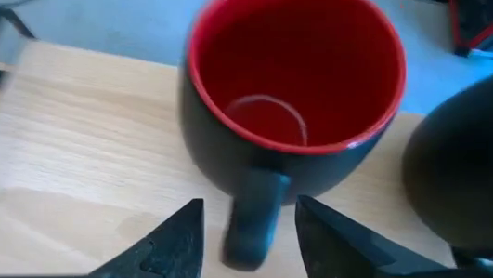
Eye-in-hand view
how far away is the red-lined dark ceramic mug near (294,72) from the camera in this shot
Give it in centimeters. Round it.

17

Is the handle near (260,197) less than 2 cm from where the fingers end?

Yes

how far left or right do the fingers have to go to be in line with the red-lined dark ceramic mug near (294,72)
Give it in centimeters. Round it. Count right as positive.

3

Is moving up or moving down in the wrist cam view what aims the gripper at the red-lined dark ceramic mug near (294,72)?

up

